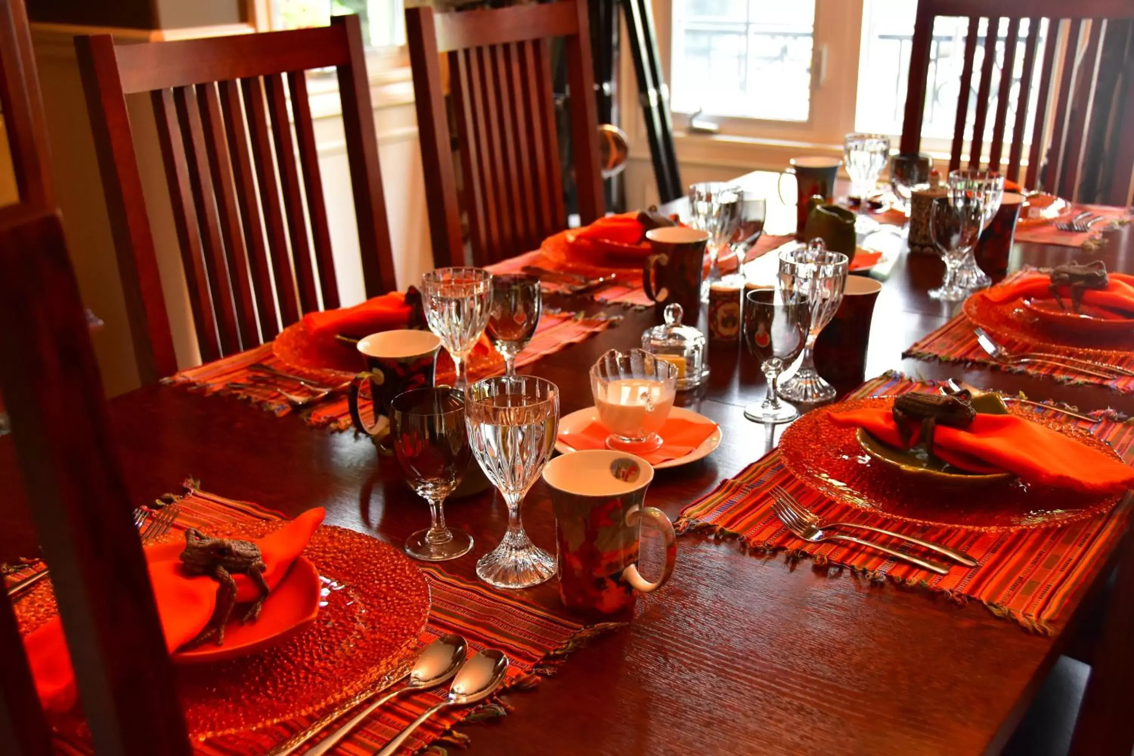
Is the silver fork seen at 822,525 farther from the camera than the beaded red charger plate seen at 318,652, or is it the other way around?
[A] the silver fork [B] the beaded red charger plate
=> [A]
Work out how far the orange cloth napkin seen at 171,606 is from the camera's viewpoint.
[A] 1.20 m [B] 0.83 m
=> [A]
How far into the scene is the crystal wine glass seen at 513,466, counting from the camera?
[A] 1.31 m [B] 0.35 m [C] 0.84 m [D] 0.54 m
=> [A]
